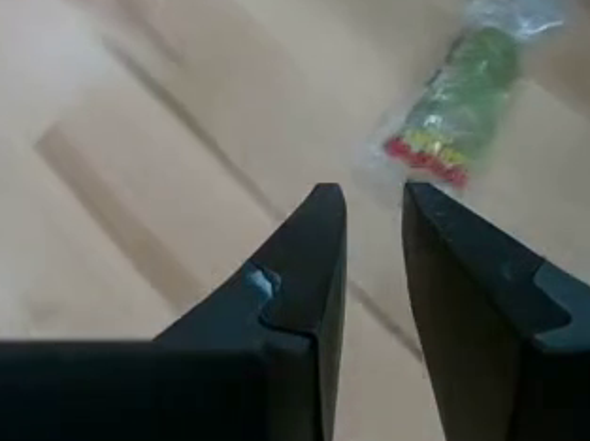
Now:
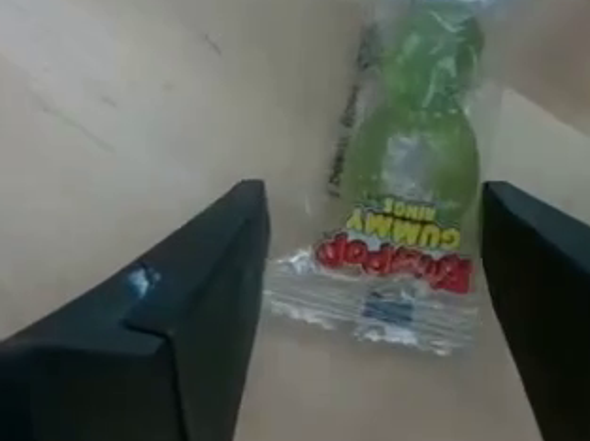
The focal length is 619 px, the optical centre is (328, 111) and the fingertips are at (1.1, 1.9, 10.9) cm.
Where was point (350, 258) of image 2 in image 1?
[401, 152]
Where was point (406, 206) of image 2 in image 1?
[439, 134]
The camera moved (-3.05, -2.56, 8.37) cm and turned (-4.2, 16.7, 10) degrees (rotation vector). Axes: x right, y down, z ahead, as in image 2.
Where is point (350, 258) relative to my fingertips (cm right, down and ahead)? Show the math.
In image 1: (401, 152)
Lens distortion: small
Without the rotation = (401, 152) rotated by (4.2, -16.7, -10) degrees = (222, 109)
Shift in y = 109 - 258 = -149 px
Pixels from centre = 109 - 111 = -2 px
Depth = (focal length * move down - pixels from centre * move ahead) / shift = (619 * (-2.56) - (-2) * 8.37) / (-149) = (-1584.64 - (-16.74)) / (-149) = -1567.9 / (-149) = 10.5 cm
Right of the camera = (x - centre x) * depth / focal length = (350 - 328) * 10.5 / 619 = 0.4 cm
Down from the camera = (y - centre y) * depth / focal length = (258 - 111) * 10.5 / 619 = 2.5 cm
From the fingertips = (right, down, depth) - fingertips = (0.4, 2.5, 10.5) - (1.1, 1.9, 10.9) = (-0.7, 0.6, -0.4) cm
Between the fingers? yes
